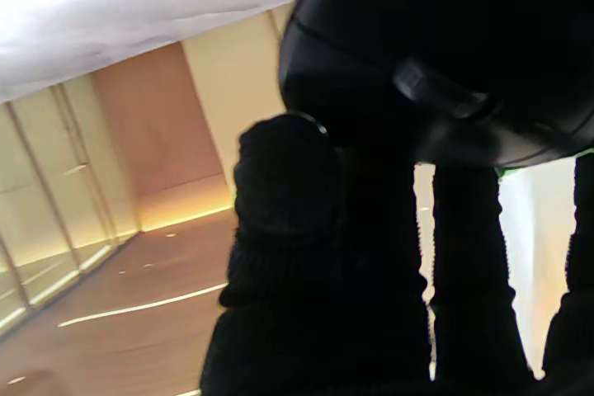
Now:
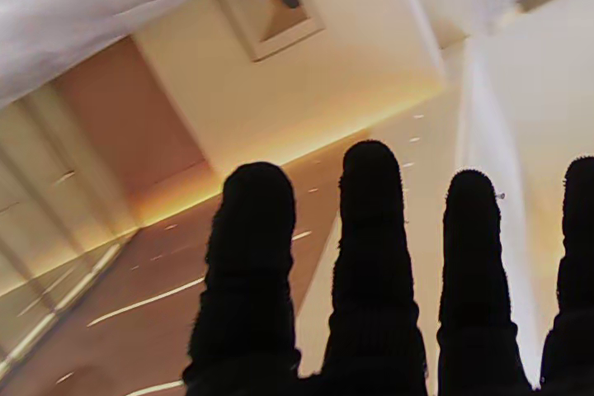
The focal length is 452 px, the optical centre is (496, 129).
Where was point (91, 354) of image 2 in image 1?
[52, 359]
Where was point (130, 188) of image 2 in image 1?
[139, 190]
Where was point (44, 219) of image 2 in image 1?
[44, 208]
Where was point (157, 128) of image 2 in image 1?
[182, 134]
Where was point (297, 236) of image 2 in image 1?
hidden
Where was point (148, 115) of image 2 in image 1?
[176, 121]
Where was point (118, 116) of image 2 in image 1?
[146, 117]
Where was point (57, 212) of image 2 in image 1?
[59, 202]
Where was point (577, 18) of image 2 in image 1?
out of view
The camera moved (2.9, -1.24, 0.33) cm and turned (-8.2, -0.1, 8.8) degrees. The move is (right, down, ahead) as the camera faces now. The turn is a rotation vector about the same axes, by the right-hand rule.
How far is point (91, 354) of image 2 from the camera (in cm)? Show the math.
In image 1: (52, 359)
Lens distortion: too large to triangulate
Depth ≈ 60.8 cm
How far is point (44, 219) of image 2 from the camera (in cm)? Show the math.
In image 1: (44, 208)
Lens distortion: too large to triangulate
Depth ≈ 58.4 cm
